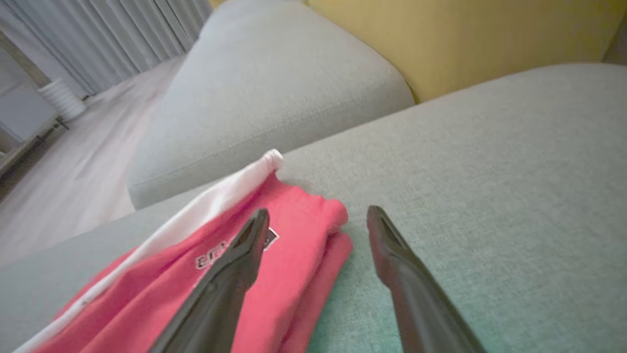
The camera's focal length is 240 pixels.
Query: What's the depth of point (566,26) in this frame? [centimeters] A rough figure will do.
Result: ~31 cm
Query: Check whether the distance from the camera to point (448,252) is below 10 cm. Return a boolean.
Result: false
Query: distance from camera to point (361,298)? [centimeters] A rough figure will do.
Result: ~14 cm
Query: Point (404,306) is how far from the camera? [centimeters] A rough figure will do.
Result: ~7 cm
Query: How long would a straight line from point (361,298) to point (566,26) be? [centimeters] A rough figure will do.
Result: ~47 cm
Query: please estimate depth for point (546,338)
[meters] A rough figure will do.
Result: ~0.10 m
